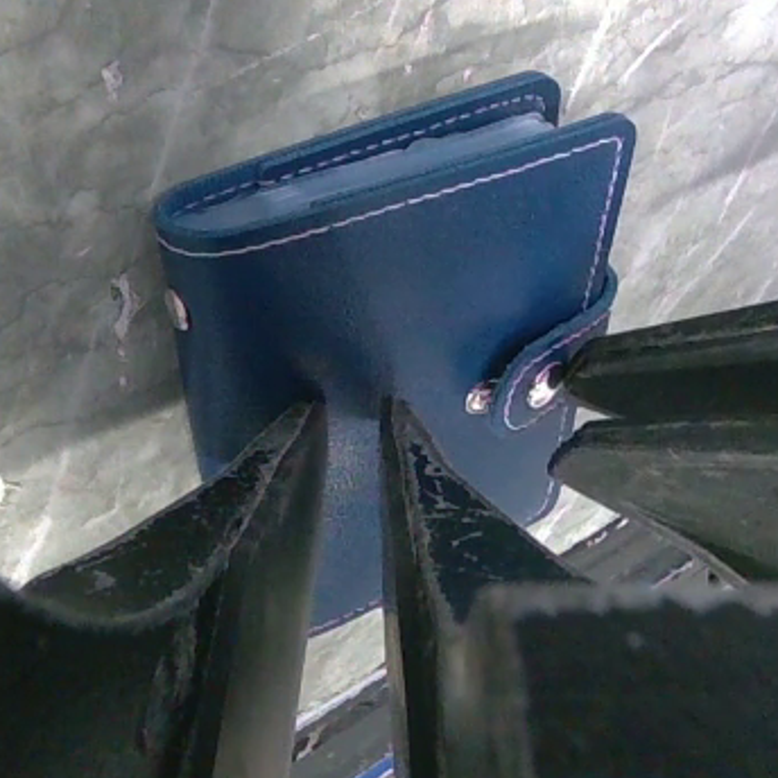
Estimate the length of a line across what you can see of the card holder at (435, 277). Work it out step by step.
True span ≈ 8.1 cm
Opposite edges: (190, 424), (616, 286)
Span in pixels = sqrt((616 - 190)^2 + (424 - 286)^2) = 448 px
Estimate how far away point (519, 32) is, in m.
0.147
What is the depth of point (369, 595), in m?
0.183
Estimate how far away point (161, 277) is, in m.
0.132
